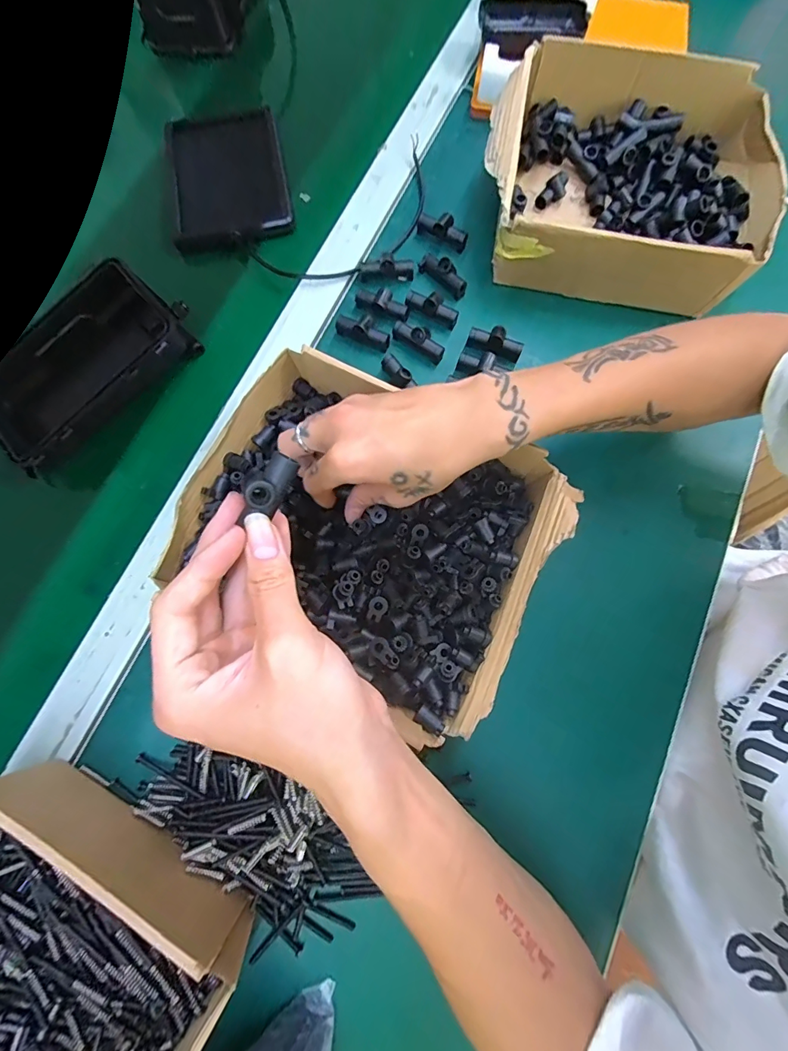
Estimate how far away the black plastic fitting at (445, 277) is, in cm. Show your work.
Endpoints: (422, 258), (465, 291)
Real span ≈ 5.1 cm
Apparent span = √((465 - 422)² + (291 - 258)²) = 54 px
Focal length ≈ 420 px
Distance = focal length · real span / apparent span = 420 · 5.1 / 54 = 39.7 cm
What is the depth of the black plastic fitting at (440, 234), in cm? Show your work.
Endpoints: (418, 219), (467, 243)
Real span ≈ 5.2 cm
Apparent span = √((467 - 418)² + (243 - 219)²) = 55 px
Distance = focal length · real span / apparent span = 420 · 5.2 / 55 = 39.7 cm
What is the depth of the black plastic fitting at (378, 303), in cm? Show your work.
Endpoints: (355, 293), (409, 312)
Real span ≈ 5.2 cm
Apparent span = √((409 - 355)² + (312 - 293)²) = 57 px
Distance = focal length · real span / apparent span = 420 · 5.2 / 57 = 38.3 cm
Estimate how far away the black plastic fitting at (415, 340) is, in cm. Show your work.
Endpoints: (394, 324), (442, 356)
Real span ≈ 5.2 cm
Apparent span = √((442 - 394)² + (356 - 324)²) = 58 px
Distance = focal length · real span / apparent span = 420 · 5.2 / 58 = 37.7 cm
